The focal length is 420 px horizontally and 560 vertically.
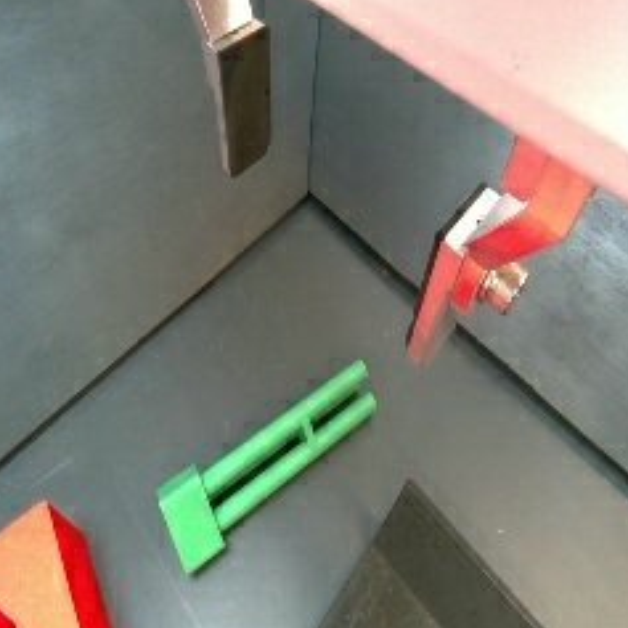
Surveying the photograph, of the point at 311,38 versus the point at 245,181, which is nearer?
the point at 245,181

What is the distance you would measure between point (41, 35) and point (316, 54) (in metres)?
0.234

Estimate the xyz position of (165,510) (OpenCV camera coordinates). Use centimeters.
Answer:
(-8.6, 8.5, 23.5)

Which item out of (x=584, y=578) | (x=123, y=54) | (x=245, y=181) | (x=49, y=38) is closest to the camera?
(x=584, y=578)

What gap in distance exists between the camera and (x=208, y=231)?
0.354 m

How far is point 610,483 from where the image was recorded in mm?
291

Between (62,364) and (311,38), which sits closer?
(62,364)

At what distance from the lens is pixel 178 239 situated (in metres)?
0.341

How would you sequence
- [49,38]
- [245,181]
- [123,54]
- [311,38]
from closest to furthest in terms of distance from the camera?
[49,38], [123,54], [245,181], [311,38]

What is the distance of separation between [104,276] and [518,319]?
316 millimetres

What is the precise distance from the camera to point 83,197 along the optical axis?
0.985ft

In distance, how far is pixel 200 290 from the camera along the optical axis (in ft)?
1.180

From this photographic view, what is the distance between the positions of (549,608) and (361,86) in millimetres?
334

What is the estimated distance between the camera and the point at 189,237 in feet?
1.133

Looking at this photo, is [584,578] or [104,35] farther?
[104,35]

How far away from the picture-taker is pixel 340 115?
393 mm

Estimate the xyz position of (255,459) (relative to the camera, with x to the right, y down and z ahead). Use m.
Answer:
(-0.037, 0.070, 0.264)

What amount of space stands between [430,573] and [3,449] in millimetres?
290

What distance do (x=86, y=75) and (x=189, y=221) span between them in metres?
0.108

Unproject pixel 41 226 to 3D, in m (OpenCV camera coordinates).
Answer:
(-0.194, -0.047, 0.286)

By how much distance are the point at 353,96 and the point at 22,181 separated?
0.902 ft

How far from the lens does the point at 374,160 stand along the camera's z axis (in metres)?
0.377

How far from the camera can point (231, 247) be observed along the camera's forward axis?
367 mm
